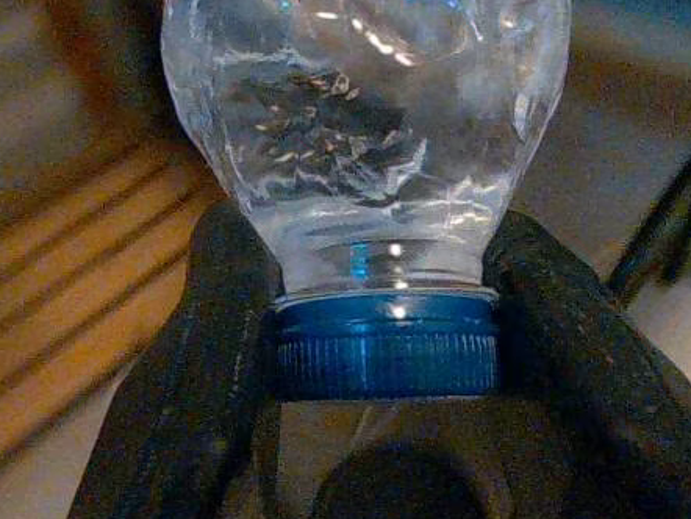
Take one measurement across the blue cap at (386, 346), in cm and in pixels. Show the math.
Actual size ≈ 1.1 cm
Endpoints: (385, 291), (387, 397)
Size in pixels = √((387 - 385)² + (397 - 291)²) = 106 px
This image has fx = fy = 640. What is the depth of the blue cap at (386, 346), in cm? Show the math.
Depth = focal length · actual size / size in pixels = 640 · 1.1 / 106 = 6.6 cm
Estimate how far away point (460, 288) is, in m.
0.075
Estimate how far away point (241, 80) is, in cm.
8.2
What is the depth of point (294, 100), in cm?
8.1
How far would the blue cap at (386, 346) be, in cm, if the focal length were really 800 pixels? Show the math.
Depth = focal length · actual size / size in pixels = 800 · 1.1 / 106 = 8.3 cm
